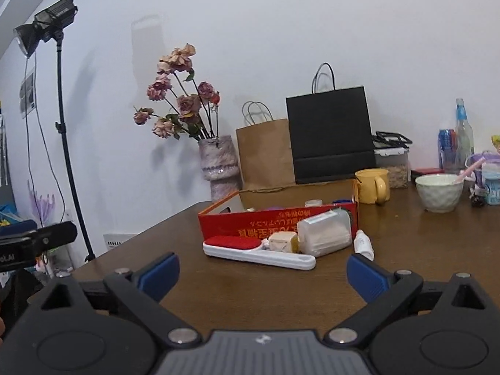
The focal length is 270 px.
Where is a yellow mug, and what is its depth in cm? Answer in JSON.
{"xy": [371, 185], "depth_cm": 66.9}
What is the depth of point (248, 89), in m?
0.968
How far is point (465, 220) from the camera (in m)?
0.439
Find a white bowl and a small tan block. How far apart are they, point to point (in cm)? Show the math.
White bowl: at (439, 192), depth ≈ 49.4 cm
Small tan block: at (282, 241), depth ≈ 45.2 cm
Offset across the image ≈ 35.1 cm
Depth offset = 49.4 - 45.2 = 4.2 cm
Distance = √(offset across the image² + depth offset²) = √(35.1² + 4.2²) = 35.4 cm
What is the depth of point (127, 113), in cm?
117.2
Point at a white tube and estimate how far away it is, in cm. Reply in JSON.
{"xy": [363, 243], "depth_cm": 39.9}
